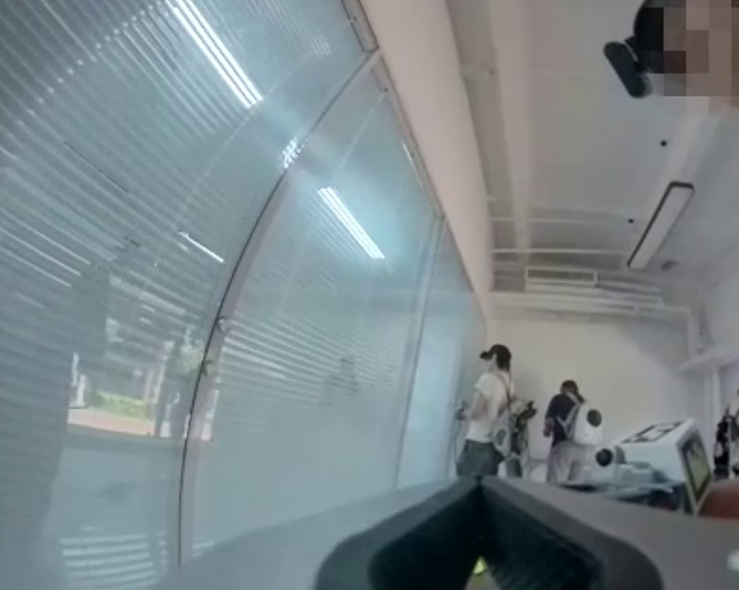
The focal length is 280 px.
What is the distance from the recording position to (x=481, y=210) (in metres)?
3.08

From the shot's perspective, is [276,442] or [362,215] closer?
[276,442]

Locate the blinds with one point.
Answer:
(82, 240)

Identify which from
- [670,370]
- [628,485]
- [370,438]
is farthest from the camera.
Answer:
[670,370]

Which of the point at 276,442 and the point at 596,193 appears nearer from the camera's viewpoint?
the point at 276,442

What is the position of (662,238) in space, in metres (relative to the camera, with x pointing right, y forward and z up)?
(2.624, 1.747, 0.666)

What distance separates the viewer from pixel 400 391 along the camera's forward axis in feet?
4.82

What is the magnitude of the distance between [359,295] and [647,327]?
12.537 feet

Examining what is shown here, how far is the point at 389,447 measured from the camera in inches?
52.53

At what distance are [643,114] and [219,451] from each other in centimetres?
345.2

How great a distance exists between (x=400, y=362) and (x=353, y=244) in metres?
0.68

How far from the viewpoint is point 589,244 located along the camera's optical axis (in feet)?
9.79

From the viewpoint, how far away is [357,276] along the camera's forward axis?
1193 millimetres

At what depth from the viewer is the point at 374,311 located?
1293 millimetres

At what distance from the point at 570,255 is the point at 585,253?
20.8cm

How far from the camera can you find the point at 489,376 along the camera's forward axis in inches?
76.32

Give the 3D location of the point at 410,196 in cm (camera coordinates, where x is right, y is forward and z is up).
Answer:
(21.0, 160.0, 55.8)

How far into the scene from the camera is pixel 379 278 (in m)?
1.33
